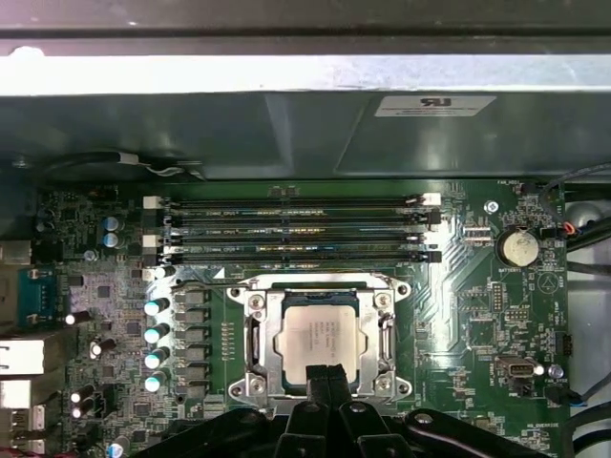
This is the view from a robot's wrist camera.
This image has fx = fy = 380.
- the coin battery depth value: 21 centimeters
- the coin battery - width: 2 centimeters
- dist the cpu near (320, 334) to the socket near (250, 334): 4 centimeters
